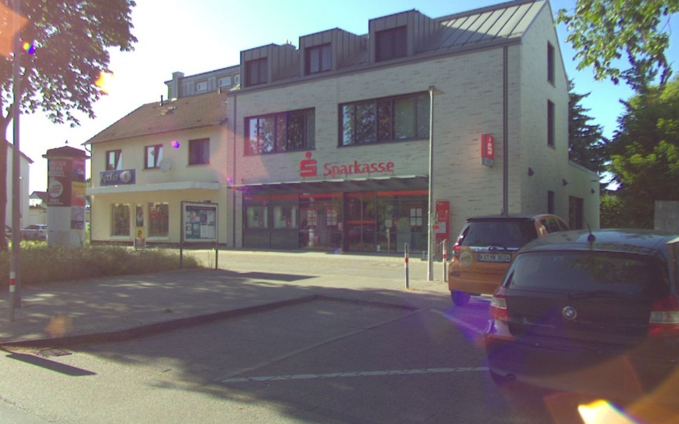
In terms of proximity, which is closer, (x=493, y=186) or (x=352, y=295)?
(x=352, y=295)

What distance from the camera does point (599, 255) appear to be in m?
4.64

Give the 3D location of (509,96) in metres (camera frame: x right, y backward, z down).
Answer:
(5.86, -20.30, -3.89)

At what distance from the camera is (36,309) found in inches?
381

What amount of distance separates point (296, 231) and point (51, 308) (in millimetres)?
15470

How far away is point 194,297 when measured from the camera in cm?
1110

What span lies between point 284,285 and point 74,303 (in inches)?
187

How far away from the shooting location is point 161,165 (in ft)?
95.2

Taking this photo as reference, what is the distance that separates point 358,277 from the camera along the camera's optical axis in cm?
1513

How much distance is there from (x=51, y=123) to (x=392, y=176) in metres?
12.5

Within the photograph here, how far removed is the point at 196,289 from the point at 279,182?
13295mm

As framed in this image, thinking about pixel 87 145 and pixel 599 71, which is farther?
pixel 87 145

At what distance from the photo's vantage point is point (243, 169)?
2663 cm

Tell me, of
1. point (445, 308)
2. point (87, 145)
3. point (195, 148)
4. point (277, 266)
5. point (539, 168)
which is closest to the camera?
point (445, 308)

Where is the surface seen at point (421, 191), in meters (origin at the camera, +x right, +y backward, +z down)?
(3.06, -21.96, -0.78)

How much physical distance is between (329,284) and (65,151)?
11904 mm

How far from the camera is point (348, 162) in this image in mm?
23633

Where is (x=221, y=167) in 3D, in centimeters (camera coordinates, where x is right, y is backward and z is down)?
(-584, -2736, -214)

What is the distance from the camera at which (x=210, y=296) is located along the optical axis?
11360 millimetres

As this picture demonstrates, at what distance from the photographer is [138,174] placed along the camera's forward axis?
30.6m

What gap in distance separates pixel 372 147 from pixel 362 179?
130cm

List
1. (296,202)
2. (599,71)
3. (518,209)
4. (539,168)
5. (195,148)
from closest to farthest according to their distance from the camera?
(599,71), (518,209), (539,168), (296,202), (195,148)

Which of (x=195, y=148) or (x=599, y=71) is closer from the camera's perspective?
(x=599, y=71)
